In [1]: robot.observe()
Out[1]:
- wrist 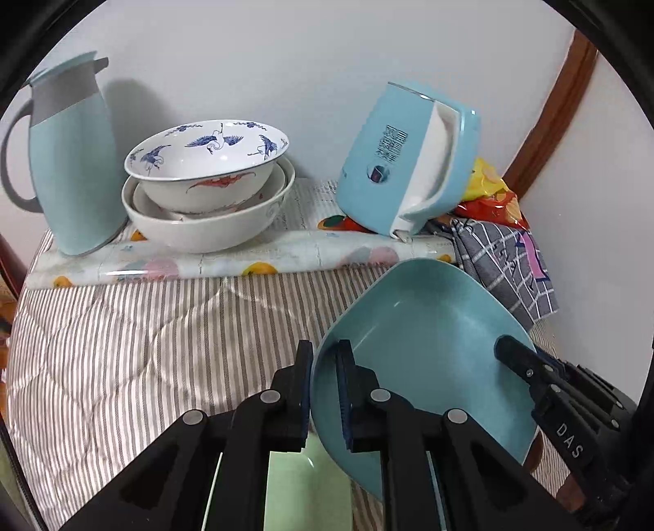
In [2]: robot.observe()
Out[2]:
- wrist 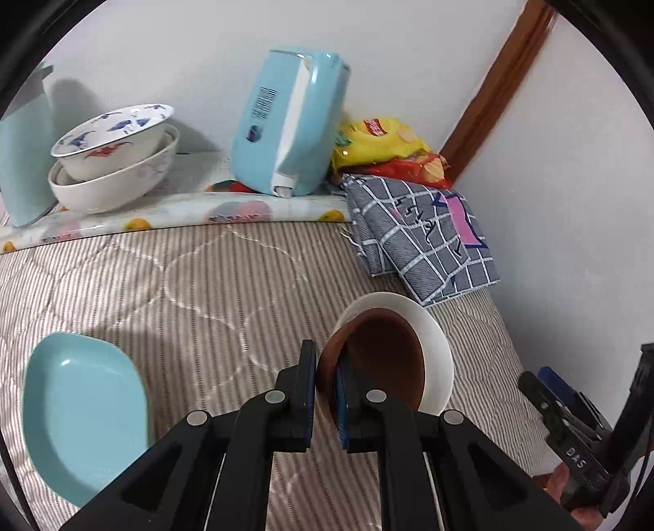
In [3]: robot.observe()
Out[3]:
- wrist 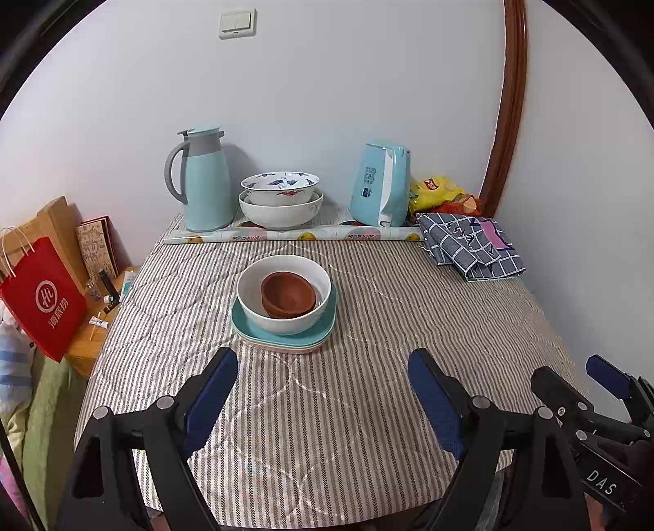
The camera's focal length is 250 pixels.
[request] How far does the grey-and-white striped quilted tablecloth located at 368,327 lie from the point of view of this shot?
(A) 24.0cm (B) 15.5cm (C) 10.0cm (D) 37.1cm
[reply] (D) 37.1cm
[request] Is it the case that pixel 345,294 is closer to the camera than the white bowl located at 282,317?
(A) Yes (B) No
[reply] (B) No
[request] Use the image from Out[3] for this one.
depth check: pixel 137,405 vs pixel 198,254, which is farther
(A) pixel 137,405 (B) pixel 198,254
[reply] (B) pixel 198,254
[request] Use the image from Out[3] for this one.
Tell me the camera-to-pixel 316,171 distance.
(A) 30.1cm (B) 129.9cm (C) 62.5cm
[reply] (C) 62.5cm
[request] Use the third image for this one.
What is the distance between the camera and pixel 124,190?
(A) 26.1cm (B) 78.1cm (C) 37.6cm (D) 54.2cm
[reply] (D) 54.2cm
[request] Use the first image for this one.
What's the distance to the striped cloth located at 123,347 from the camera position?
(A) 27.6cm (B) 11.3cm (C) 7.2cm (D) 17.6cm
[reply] (D) 17.6cm
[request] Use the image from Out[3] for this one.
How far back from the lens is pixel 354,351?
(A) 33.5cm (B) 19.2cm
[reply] (A) 33.5cm
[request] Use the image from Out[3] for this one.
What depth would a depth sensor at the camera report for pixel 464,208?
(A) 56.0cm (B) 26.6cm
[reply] (A) 56.0cm
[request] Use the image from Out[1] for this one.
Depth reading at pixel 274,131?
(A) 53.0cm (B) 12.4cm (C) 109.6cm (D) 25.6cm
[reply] (D) 25.6cm
